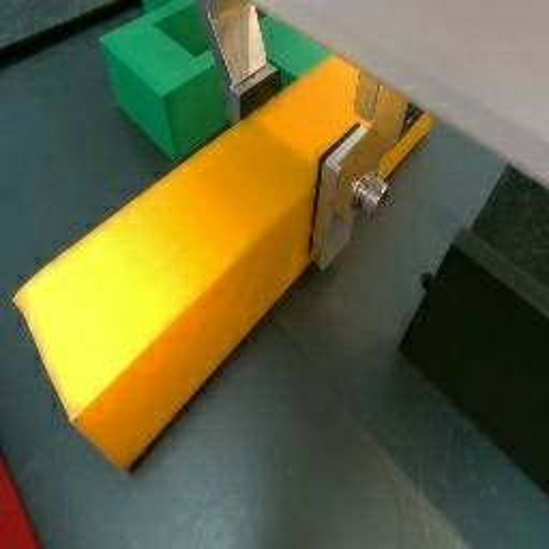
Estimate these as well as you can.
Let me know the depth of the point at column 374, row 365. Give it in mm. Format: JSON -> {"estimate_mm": 130}
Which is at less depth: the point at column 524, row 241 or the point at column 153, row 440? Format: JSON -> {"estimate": "point at column 153, row 440"}
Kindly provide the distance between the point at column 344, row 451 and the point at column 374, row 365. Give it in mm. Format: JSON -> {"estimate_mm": 28}
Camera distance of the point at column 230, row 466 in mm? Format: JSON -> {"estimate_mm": 112}
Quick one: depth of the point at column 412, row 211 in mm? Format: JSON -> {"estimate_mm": 168}
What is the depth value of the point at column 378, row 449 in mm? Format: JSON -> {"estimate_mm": 116}
